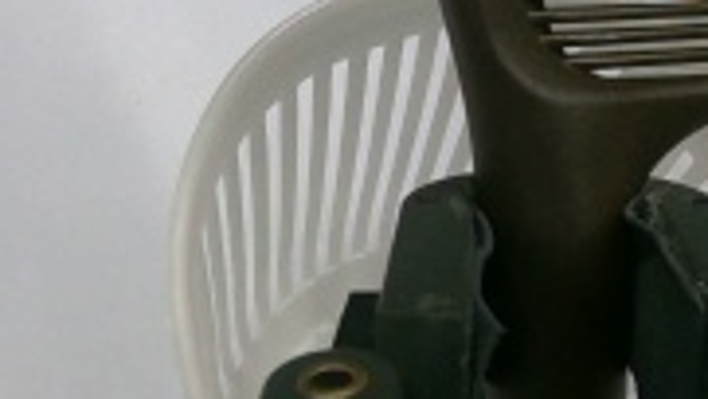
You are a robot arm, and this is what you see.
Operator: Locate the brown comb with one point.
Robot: (x=576, y=25)
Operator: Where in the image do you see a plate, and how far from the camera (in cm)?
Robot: I don't see any plate in this image.
